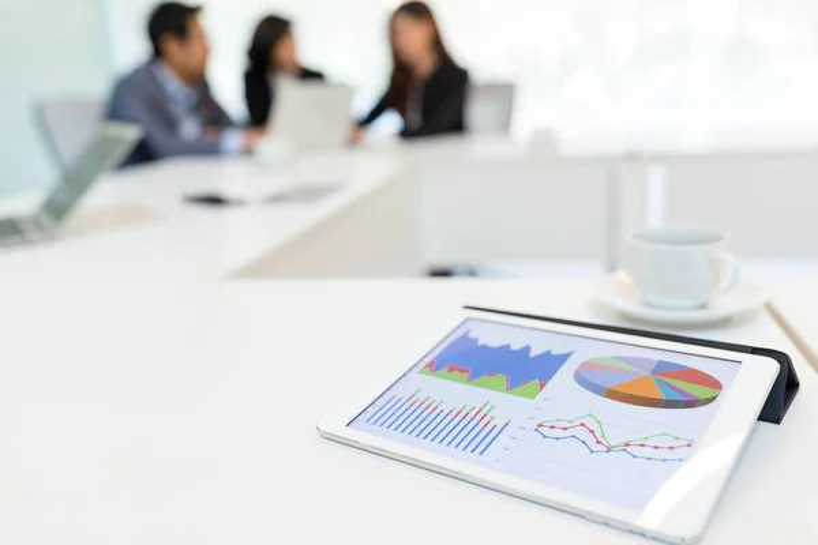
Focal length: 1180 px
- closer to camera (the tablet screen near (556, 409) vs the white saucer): The tablet screen
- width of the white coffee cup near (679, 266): 0.090 metres
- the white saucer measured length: 0.134 metres
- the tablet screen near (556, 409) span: 0.220 metres
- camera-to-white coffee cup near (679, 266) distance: 0.917 metres
